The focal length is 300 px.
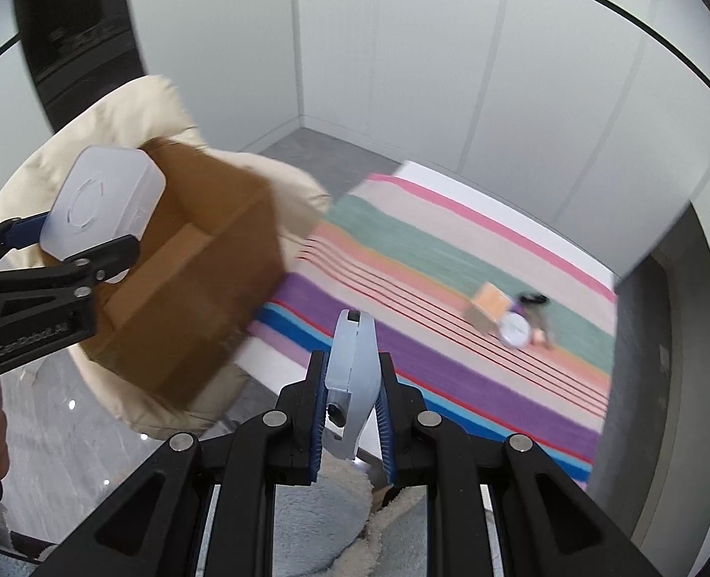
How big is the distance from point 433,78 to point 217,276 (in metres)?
1.113

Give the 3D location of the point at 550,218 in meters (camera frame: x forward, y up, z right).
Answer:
(1.075, 0.292, 0.830)

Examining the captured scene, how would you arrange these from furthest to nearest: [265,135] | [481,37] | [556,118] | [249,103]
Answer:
[265,135] → [249,103] → [556,118] → [481,37]

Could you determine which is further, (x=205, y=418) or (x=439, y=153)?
(x=439, y=153)

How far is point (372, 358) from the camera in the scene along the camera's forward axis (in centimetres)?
10.2

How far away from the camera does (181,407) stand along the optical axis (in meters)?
0.374

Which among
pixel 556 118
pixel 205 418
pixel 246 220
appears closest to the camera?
pixel 246 220

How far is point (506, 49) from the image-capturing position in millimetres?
689

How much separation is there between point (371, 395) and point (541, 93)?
114.3 centimetres

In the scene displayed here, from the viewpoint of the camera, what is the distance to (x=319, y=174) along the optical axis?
4.287 feet

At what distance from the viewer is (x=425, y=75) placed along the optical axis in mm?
954

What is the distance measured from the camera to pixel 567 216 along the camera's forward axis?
1010mm

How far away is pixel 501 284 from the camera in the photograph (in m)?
0.481

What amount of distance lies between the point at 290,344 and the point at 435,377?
20.5 cm

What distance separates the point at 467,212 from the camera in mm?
567

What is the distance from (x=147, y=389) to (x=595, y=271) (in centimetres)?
81.6

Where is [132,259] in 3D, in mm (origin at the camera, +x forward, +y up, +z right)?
(138, 16, -125)

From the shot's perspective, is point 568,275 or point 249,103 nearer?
point 568,275

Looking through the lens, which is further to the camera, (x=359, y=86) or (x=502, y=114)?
(x=359, y=86)

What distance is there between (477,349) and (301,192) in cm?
38.0

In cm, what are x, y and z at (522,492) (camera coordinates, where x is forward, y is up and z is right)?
(4.7, -4.4, 3.6)

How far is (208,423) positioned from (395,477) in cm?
45.0

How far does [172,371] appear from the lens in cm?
31.7
